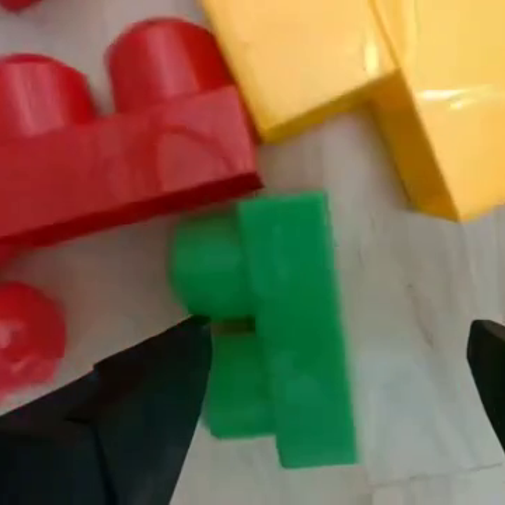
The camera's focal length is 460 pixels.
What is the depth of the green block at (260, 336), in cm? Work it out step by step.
Real size ~ 5.4 cm
Edge pixels: (244, 201), (271, 425)
Size in pixels = sqrt((271 - 244)**2 + (425 - 201)**2) = 226 px
Depth = focal length * real size / size in pixels = 460 * 5.4 / 226 = 11.0 cm
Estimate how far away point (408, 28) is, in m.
0.092
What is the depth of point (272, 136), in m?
0.103
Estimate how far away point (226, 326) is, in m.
0.109
